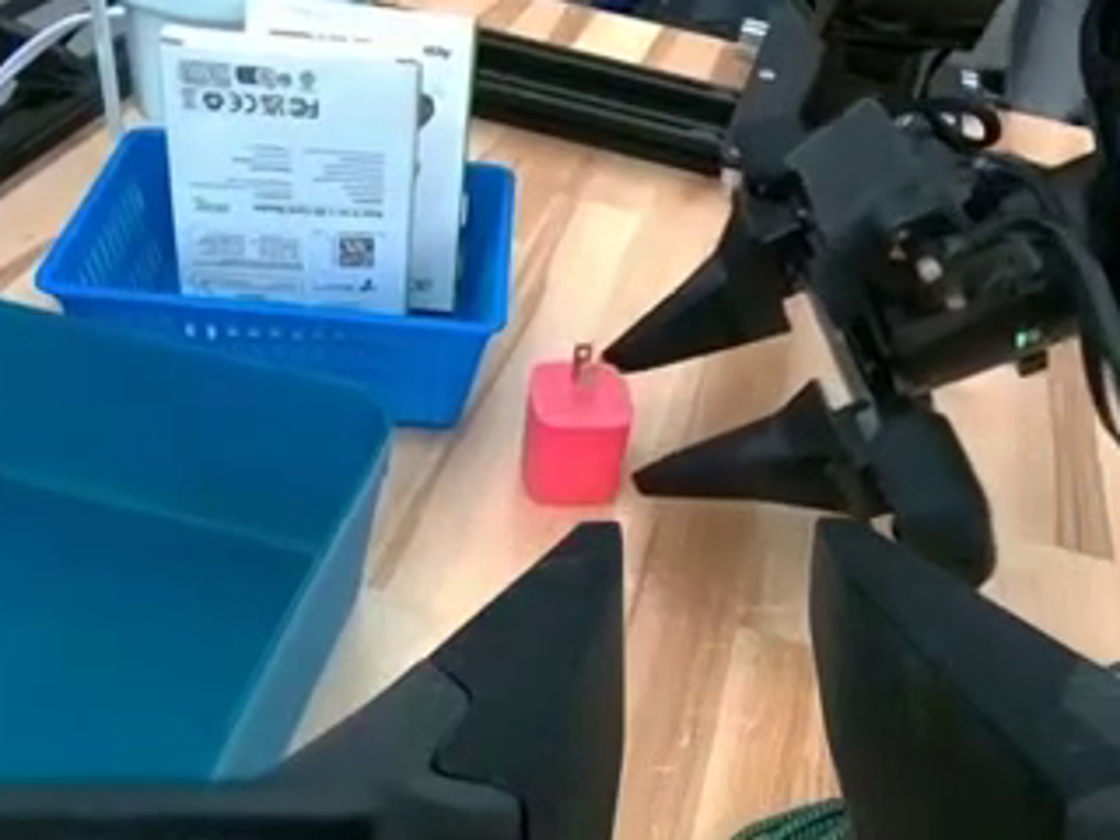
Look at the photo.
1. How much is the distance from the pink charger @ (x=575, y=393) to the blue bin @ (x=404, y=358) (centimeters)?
6.1cm
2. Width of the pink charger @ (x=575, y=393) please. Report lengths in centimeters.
3.4cm
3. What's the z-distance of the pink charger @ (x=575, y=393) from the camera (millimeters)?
386mm
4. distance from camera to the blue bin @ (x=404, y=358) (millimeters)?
392mm
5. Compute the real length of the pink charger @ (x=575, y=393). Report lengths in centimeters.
5.7cm
